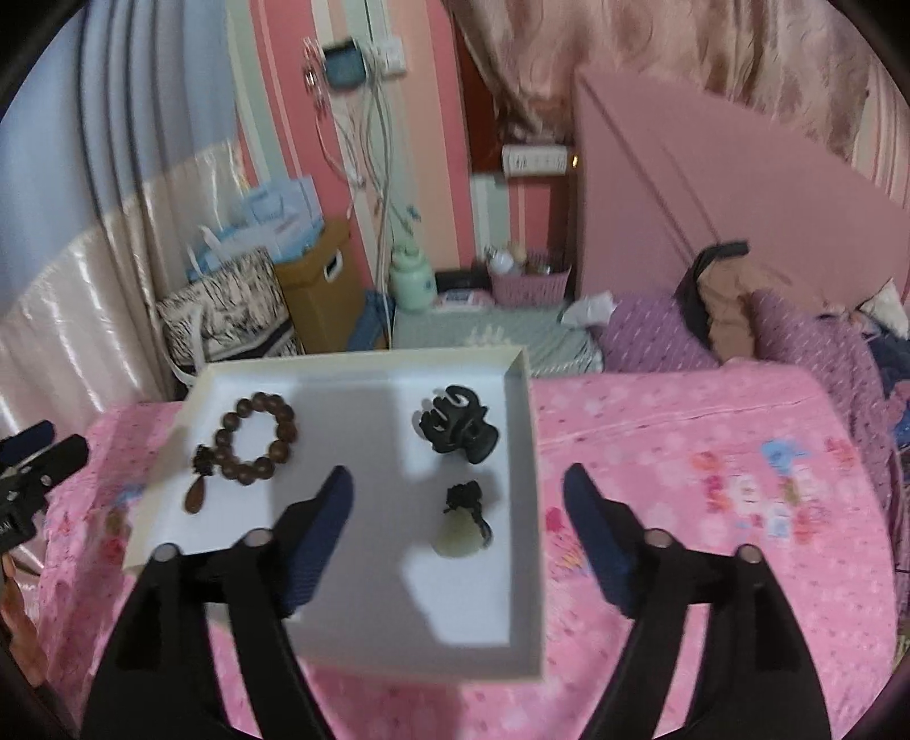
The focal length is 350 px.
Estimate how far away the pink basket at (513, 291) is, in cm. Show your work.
True size: about 18.1 cm
Edge pixels: (492, 291), (566, 288)
Apparent size = sqrt((566 - 492)^2 + (291 - 288)^2) = 74 px
Depth = focal length * true size / apparent size = 350 * 18.1 / 74 = 85.6 cm
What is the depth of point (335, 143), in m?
0.658
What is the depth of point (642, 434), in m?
0.242
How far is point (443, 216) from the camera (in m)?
0.805
